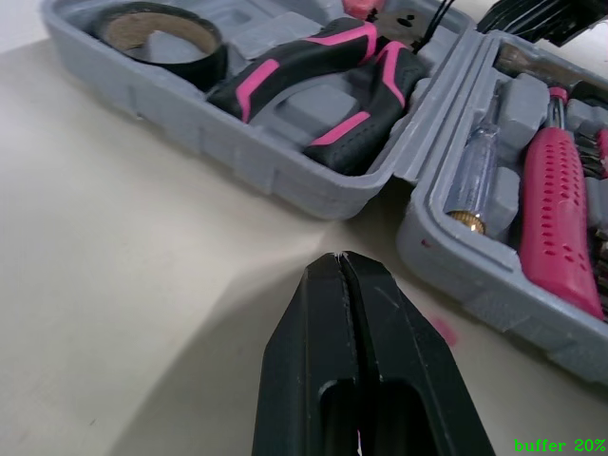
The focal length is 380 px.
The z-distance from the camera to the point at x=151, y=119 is 11 centimeters.
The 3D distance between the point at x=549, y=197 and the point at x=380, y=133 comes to 6 centimeters.
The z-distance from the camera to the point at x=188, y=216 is 10 centimeters.
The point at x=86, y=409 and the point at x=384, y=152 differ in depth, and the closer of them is the point at x=86, y=409.
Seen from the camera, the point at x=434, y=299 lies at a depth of 11 centimeters.
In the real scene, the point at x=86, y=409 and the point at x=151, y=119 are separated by 8 centimeters, point to point.
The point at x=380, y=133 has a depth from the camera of 12 centimeters.
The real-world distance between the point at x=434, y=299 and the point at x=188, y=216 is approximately 7 centimeters.
